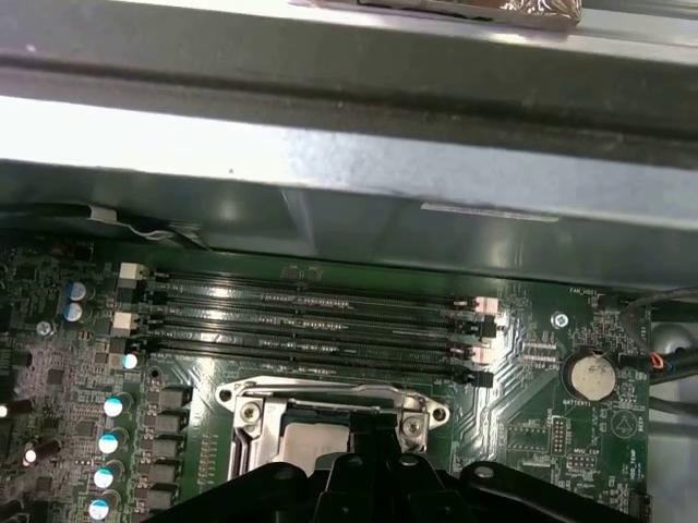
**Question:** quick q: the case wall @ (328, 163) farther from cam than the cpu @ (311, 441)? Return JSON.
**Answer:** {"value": false}

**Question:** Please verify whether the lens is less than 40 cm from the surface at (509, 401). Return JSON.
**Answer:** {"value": true}

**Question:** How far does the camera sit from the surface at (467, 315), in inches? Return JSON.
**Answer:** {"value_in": 7.3}

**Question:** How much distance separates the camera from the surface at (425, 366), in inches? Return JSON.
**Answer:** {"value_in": 7.5}

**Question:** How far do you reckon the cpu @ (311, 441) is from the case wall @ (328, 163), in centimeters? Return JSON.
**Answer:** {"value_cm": 15.8}

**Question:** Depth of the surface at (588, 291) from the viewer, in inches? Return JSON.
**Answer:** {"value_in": 7.8}

